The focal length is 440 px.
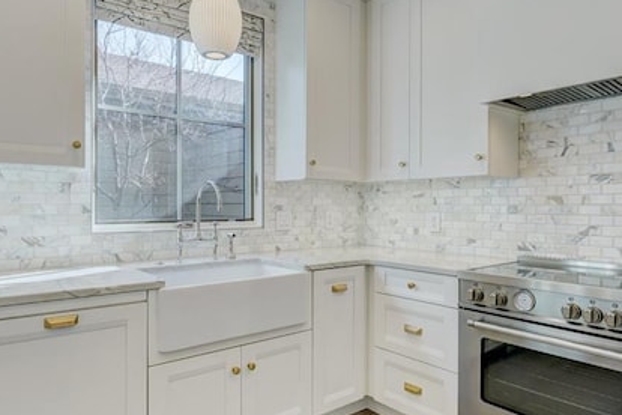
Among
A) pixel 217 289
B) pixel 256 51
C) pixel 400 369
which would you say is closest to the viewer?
pixel 217 289

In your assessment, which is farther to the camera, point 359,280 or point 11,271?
point 359,280

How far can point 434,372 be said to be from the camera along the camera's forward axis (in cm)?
227

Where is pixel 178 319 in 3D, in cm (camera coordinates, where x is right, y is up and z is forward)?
(-55, -47, 183)

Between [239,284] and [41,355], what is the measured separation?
0.81 metres

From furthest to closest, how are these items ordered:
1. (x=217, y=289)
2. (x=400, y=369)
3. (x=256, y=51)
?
1. (x=256, y=51)
2. (x=400, y=369)
3. (x=217, y=289)

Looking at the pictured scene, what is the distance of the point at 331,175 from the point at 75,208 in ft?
4.86

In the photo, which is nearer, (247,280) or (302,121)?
(247,280)

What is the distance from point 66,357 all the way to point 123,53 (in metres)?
1.61

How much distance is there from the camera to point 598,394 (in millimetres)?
1715

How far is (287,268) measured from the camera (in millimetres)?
2464

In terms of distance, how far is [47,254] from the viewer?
2.08 metres

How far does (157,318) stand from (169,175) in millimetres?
1019

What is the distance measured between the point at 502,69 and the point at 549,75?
0.74 ft

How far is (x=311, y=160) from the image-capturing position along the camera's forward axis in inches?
108

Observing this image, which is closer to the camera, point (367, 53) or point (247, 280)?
point (247, 280)

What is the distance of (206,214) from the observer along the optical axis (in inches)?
107

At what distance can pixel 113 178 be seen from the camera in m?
2.36

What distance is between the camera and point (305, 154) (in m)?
2.72

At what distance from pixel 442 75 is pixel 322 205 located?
3.83 feet

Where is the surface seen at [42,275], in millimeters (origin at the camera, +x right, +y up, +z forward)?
(-1141, -290, 1851)

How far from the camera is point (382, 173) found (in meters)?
2.94

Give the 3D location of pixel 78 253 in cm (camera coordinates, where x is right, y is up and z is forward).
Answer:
(-116, -23, 218)
